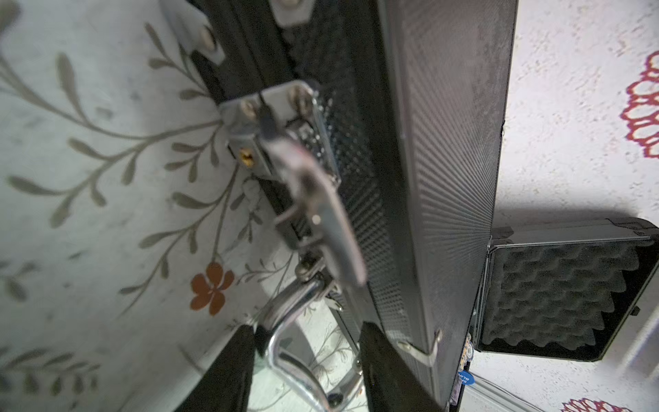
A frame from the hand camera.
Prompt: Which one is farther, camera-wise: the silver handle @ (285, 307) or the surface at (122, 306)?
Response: the silver handle @ (285, 307)

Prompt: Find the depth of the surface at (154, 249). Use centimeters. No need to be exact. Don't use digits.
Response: seven centimetres

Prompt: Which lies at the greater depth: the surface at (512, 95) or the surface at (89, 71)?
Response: the surface at (512, 95)

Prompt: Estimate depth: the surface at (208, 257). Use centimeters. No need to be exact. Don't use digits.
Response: eight centimetres

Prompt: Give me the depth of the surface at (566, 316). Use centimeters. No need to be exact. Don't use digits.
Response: forty-three centimetres

